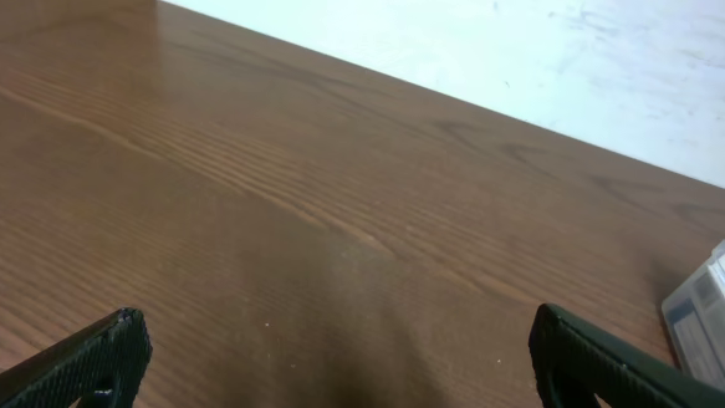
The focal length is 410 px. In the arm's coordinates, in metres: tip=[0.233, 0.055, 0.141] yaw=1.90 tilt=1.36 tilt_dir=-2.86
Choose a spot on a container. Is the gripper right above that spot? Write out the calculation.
Container: at (704, 315)
Spot straight below the gripper: below the image
Gap right in the image ≈ 0.296 m
Gap up in the image ≈ 0.112 m
Image right, in the arm's axes = (cos(yaw), sin(yaw)) = (cos(1.90), sin(1.90)) = (-0.323, 0.946)
Image up, in the arm's axes = (-sin(yaw), cos(yaw)) = (-0.946, -0.323)
Move = gap right · image right + gap up · image up = 0.296 · (-0.323, 0.946) + 0.112 · (-0.946, -0.323) = (-0.202, 0.244) m
New position = tip + move = (0.233, 0.055) + (-0.202, 0.244) = (0.031, 0.299) m
Length of the move = √((-0.202)² + 0.244²) = 0.317 m
Lined up (within 0.02 m)? 0.317 ≥ 0.02, so no
